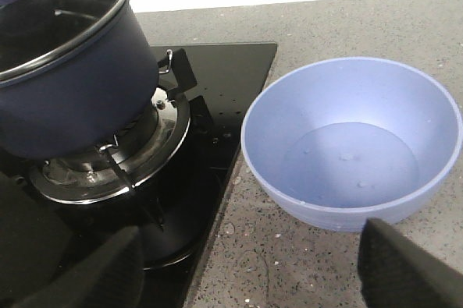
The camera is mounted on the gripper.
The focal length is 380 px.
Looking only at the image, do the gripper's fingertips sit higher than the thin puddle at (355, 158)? No.
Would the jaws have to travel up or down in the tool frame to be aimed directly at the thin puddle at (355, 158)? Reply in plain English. Go down.
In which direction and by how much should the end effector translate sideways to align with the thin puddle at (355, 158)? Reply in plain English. Just about 8.9 cm right.
